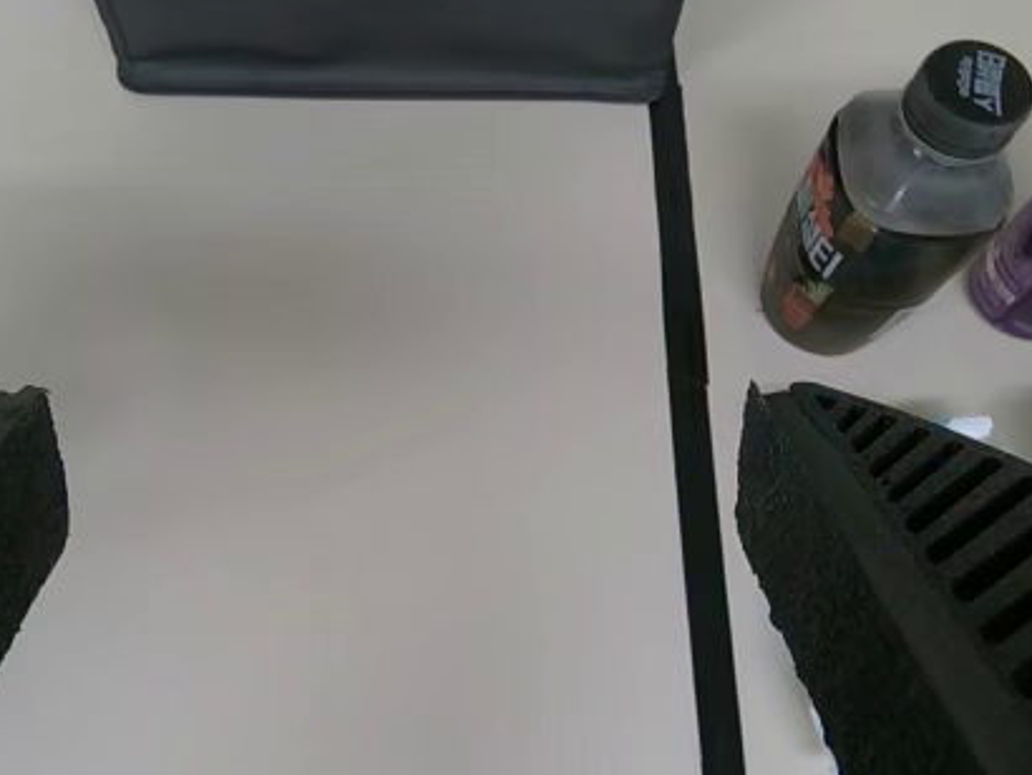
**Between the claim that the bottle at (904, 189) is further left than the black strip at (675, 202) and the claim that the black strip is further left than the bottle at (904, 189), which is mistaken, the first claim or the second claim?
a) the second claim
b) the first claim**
b) the first claim

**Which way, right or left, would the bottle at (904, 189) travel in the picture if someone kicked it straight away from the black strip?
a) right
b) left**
a) right

